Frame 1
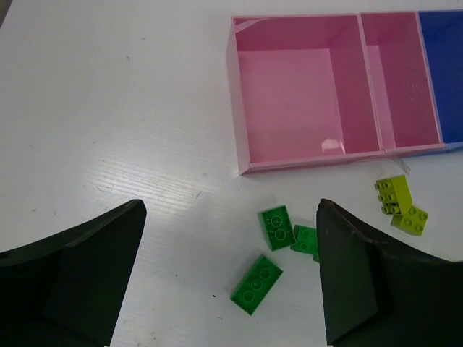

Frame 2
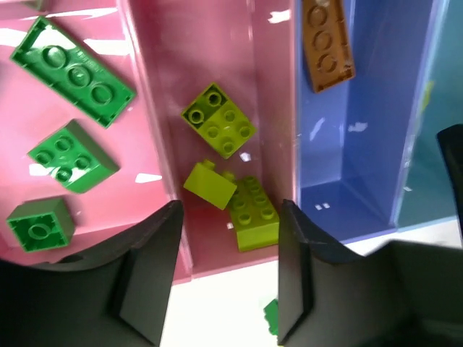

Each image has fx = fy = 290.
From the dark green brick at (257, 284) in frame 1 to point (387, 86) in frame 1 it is 31.6 cm.
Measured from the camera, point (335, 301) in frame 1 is 10.9 cm away.
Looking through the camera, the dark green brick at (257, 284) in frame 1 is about 33.2 cm away.
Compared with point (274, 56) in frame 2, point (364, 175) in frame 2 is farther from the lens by 6.5 cm.
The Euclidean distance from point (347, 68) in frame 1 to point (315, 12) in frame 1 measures 10.9 cm.
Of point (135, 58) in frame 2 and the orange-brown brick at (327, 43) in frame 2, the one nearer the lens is point (135, 58) in frame 2.
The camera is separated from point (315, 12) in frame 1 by 39.6 cm.
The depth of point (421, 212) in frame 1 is 35.9 cm.
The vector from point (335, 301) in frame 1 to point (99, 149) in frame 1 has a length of 31.4 cm.
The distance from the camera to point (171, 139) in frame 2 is 20.5 cm.
